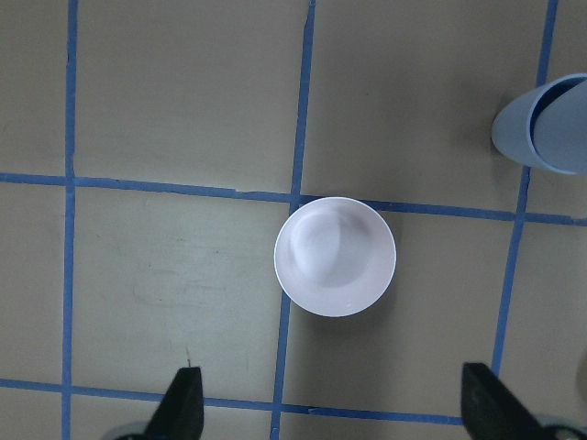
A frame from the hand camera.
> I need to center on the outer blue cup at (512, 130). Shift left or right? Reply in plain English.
Relative to the end effector, the outer blue cup at (512, 130) falls on the right.
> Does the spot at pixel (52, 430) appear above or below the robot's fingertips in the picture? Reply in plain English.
In the picture, the spot at pixel (52, 430) is below the robot's fingertips.
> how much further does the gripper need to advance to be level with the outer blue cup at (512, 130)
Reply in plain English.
The forward distance from the fingertips along the gripper's axis to the outer blue cup at (512, 130) is 9.0 inches.
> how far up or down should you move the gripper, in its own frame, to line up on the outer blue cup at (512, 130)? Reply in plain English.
The end-effector-frame vertical offset from the gripper line to the outer blue cup at (512, 130) comes out to 4.5 inches up.
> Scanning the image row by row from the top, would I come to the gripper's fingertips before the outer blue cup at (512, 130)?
No.
